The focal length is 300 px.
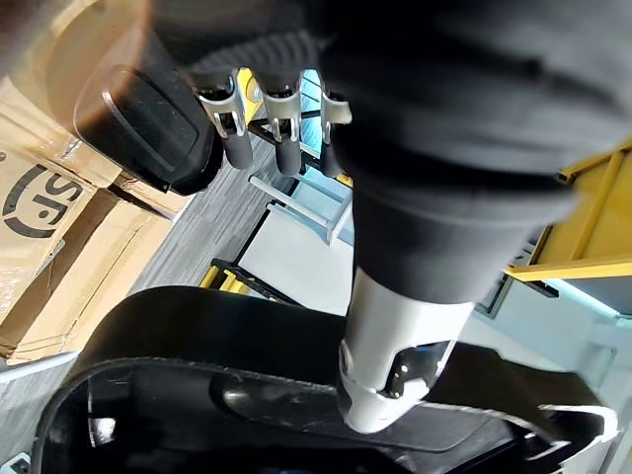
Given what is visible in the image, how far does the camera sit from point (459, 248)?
67 millimetres

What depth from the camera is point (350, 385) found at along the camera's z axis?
11.3cm

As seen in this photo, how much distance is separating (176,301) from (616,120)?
7.08 inches

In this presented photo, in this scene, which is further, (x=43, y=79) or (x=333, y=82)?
(x=43, y=79)

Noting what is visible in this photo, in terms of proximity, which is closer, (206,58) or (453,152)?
(453,152)

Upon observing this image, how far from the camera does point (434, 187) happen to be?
0.191 feet

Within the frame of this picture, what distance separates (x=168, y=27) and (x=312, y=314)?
0.448ft

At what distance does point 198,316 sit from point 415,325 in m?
0.12

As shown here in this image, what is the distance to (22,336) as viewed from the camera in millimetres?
358

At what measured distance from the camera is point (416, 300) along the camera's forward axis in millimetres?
79

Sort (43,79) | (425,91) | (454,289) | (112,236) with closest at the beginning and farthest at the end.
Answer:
(425,91) → (454,289) → (43,79) → (112,236)

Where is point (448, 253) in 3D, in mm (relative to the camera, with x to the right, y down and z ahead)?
(29, 2, 68)

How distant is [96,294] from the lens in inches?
17.65

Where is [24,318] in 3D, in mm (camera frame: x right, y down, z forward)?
(-370, 91, 361)

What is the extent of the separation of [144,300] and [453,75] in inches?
6.99

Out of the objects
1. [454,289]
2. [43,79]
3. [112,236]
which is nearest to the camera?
[454,289]

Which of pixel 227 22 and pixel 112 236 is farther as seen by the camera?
pixel 112 236

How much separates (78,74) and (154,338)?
0.25m

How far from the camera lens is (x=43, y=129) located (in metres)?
0.25

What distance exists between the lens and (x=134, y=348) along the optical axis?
14.5cm

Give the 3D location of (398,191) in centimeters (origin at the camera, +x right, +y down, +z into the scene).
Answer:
(1.5, -1.1, 6.1)

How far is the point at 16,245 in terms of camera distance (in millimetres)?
283

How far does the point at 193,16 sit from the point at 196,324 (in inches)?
5.05
